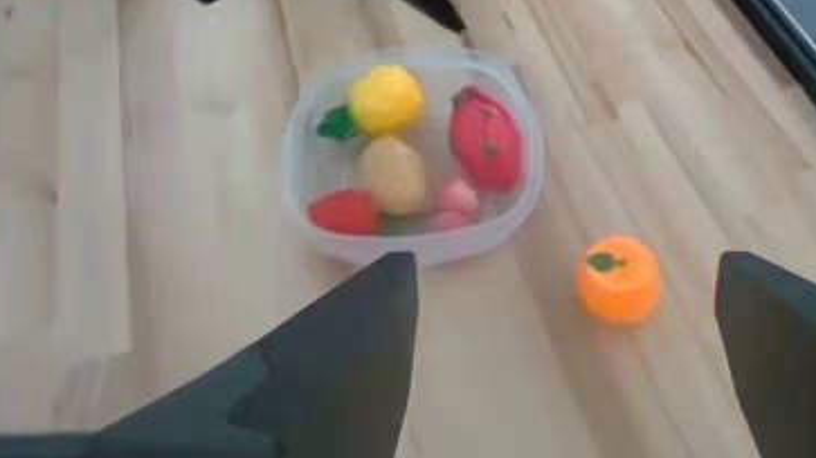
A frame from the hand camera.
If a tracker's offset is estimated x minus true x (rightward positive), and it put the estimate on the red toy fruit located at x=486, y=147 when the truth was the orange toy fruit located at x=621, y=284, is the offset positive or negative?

Negative

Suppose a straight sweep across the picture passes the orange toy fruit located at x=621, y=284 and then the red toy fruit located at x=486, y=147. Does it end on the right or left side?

Left

